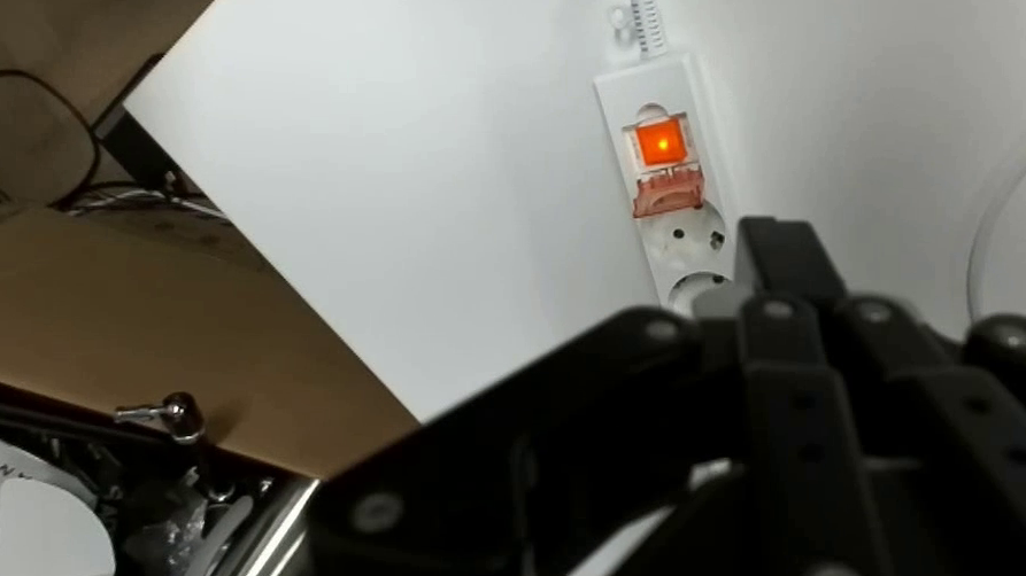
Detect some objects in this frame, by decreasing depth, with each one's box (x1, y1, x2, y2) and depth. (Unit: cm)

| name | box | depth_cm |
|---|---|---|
| metal tool | [114, 392, 207, 445] | 79.7 |
| white power strip | [594, 54, 736, 314] | 40.6 |

